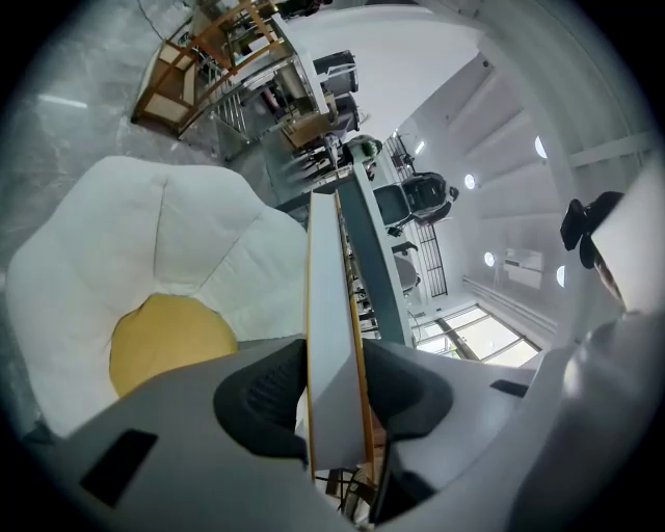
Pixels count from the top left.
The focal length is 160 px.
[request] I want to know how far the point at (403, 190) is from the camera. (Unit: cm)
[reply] 128.3 centimetres
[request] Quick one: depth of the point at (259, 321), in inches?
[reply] 19.3 inches
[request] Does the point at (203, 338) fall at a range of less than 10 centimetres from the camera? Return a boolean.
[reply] false
